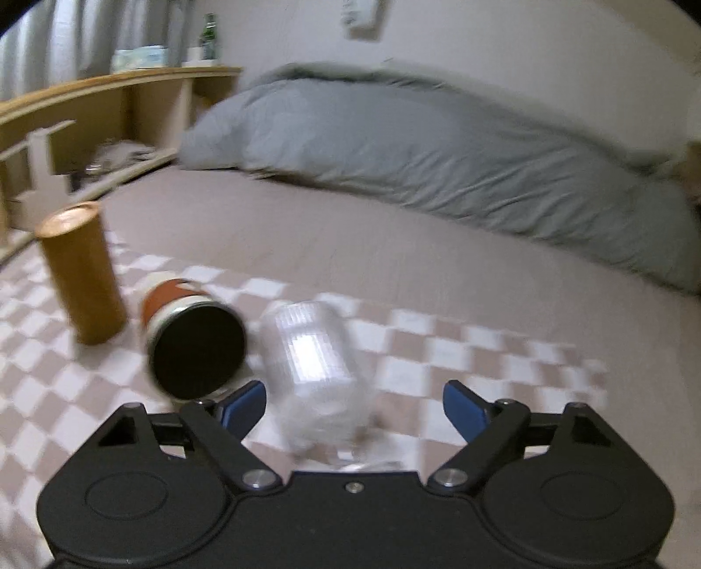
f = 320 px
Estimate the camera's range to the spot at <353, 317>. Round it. Close to 0.32 meters.
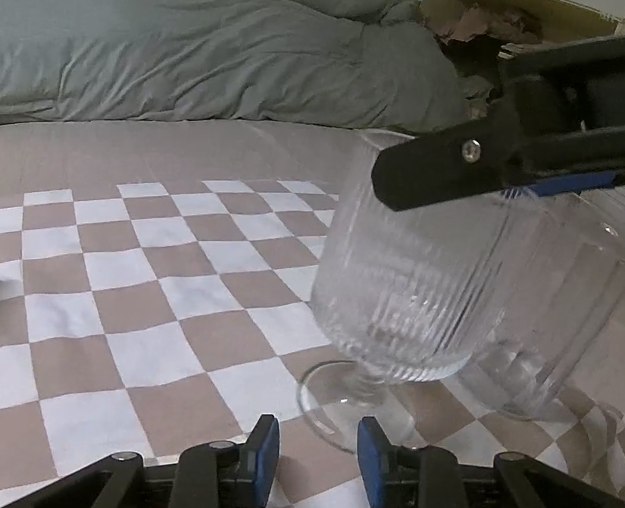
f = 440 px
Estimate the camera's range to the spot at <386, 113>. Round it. Close to 1.18 meters.
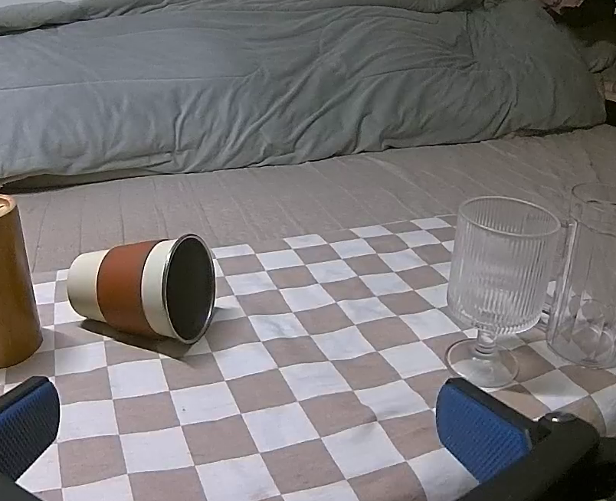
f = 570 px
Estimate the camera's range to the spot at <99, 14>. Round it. Close to 1.22 meters.
